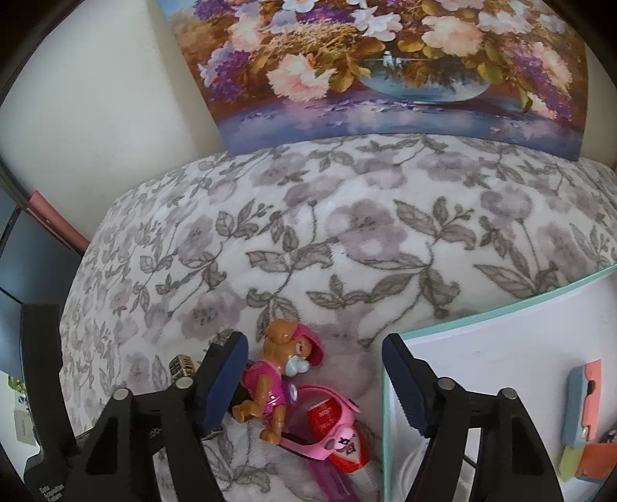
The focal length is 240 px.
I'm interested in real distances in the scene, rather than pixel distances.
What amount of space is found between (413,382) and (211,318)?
0.630ft

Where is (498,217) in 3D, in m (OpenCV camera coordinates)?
(0.180, -0.052, 0.173)

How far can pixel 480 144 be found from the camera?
0.221 m

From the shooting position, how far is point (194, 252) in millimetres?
263

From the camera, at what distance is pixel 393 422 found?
127mm

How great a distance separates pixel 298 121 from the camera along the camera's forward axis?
0.284 m

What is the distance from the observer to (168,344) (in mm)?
211

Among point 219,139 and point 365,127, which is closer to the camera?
point 365,127

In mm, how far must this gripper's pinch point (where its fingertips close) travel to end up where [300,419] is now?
68

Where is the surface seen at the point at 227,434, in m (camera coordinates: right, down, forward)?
(-0.071, 0.135, 0.154)

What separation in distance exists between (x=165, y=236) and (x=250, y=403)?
0.965ft

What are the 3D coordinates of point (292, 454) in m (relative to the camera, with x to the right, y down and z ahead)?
(-0.015, 0.135, 0.136)

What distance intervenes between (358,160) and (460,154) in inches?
5.14

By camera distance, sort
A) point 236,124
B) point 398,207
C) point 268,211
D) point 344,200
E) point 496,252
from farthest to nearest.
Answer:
point 236,124, point 268,211, point 344,200, point 398,207, point 496,252

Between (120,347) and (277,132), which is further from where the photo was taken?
(277,132)

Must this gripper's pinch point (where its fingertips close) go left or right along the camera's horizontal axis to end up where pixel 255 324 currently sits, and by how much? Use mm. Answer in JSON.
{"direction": "left", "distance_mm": 50}

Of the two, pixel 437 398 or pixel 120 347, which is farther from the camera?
pixel 120 347

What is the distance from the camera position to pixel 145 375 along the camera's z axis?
20.1cm

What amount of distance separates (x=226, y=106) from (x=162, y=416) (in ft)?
1.236

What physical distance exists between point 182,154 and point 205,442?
1.753 feet

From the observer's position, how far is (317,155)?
281 millimetres

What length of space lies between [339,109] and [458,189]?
0.596 feet

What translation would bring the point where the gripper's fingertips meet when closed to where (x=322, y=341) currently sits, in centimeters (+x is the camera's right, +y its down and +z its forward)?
(0.6, 1.6, 4.4)

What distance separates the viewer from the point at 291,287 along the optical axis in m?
0.202

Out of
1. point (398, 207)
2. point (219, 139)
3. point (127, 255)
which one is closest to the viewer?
point (398, 207)

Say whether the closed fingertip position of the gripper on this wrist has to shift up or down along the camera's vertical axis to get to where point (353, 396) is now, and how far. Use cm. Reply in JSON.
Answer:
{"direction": "down", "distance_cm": 5.1}

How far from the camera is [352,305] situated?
18.0cm
